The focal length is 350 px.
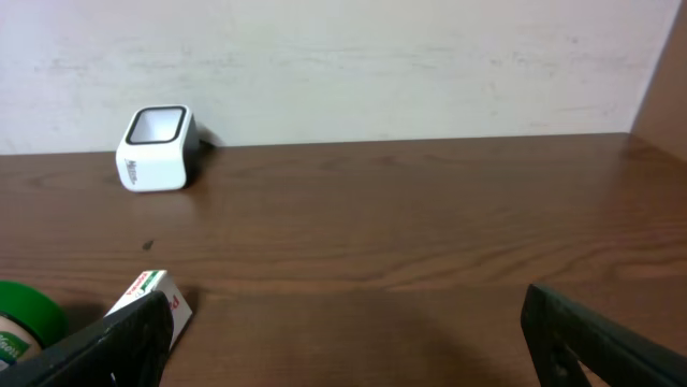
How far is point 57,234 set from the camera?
0.405 metres

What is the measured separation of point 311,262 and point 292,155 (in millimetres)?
265

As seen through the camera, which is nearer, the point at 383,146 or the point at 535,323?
the point at 535,323

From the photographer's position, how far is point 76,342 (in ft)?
0.217

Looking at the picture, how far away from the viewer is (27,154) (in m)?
0.609

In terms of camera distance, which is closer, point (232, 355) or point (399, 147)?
point (232, 355)

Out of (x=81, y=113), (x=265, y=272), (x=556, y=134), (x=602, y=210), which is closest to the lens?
(x=265, y=272)

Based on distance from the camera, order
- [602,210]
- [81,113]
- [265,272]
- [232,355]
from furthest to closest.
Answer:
1. [81,113]
2. [602,210]
3. [265,272]
4. [232,355]

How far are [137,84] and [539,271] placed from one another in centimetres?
61.8

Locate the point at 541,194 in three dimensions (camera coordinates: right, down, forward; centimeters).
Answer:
(26.5, 0.3, 45.5)

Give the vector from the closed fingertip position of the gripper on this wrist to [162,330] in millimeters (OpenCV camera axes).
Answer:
(-47, 2, -4)

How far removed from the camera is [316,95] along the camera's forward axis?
22.78 inches

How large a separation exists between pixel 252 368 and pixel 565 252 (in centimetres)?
32.0

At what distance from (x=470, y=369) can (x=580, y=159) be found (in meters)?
0.442

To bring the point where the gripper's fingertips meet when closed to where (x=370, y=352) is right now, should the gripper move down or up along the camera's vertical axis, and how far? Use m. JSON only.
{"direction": "down", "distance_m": 0.087}

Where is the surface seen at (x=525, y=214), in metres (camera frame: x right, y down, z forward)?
(0.222, 0.027, 0.415)

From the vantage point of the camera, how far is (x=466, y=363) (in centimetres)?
25.5

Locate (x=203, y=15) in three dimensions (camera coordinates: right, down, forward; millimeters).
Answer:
(-203, -261, 512)

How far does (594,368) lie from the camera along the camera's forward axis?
0.229ft

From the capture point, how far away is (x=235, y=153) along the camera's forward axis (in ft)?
1.942

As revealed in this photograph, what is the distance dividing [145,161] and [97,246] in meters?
0.126

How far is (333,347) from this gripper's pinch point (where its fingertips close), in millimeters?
194

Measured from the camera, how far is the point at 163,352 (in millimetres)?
92

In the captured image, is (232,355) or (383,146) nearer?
(232,355)

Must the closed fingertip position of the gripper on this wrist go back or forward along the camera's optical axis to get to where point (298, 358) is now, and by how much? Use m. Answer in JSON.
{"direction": "forward", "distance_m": 0.167}

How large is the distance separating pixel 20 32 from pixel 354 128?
526mm

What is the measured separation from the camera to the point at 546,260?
34.6 cm
